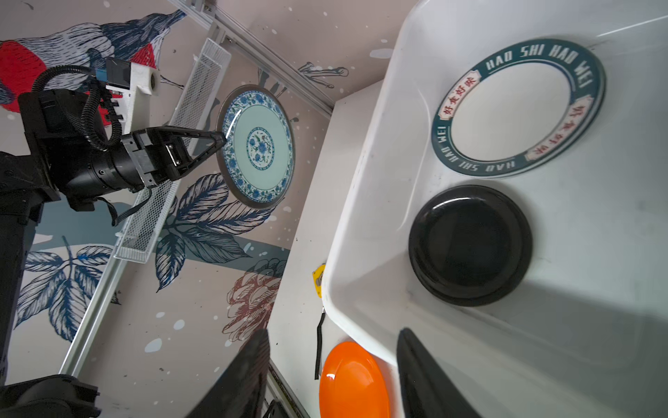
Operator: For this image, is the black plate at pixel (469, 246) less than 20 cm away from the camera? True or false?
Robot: false
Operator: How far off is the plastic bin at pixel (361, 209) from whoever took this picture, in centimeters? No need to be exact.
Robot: 32 cm
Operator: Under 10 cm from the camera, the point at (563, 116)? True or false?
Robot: false
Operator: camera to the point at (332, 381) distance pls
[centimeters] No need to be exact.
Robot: 42 cm
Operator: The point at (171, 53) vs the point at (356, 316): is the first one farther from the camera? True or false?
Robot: true
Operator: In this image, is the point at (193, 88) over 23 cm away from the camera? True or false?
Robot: true
